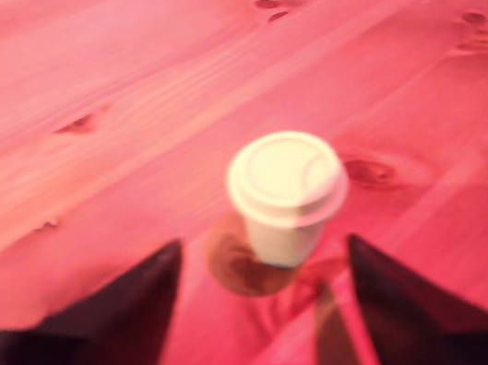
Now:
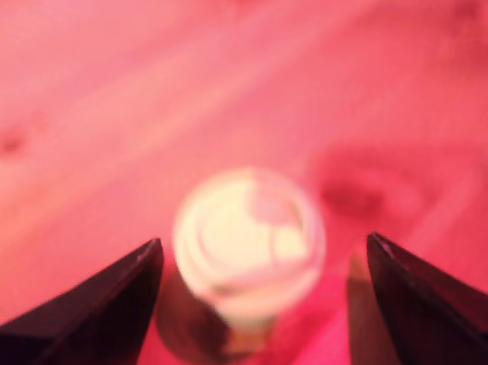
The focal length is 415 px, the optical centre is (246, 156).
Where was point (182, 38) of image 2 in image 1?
[221, 44]
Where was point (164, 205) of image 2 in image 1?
[209, 174]
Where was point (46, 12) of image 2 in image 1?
[105, 23]
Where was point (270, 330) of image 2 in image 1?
[299, 269]
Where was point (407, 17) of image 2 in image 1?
[418, 26]
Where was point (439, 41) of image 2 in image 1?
[447, 45]
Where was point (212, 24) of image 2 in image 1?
[246, 32]
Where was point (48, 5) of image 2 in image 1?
[106, 18]
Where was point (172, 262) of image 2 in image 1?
[217, 217]
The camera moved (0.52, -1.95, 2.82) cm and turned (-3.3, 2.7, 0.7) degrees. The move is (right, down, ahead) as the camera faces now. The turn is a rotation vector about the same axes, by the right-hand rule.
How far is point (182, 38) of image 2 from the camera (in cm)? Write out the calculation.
In image 1: (221, 44)
Lens distortion: small
Without the rotation = (221, 44) rotated by (3.3, -2.7, -0.7) degrees = (199, 18)
Disparity in y = 18 - 38 = -20 px
Pixels from centre = 18 - 156 = -138 px
Depth = (focal length * move down - pixels from centre * move ahead) / disparity = (415 * (-1.95) - (-138) * 2.82) / (-20) = (-809.25 - (-389.16)) / (-20) = -420.09 / (-20) = 21.0 cm
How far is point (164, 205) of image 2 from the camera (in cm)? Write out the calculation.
In image 1: (209, 174)
Lens distortion: small
Without the rotation = (209, 174) rotated by (3.3, -2.7, -0.7) degrees = (189, 151)
Disparity in y = 151 - 205 = -54 px
Pixels from centre = 151 - 156 = -5 px
Depth = (focal length * move down - pixels from centre * move ahead) / disparity = (415 * (-1.95) - (-5) * 2.82) / (-54) = (-809.25 - (-14.1)) / (-54) = -795.15 / (-54) = 14.7 cm
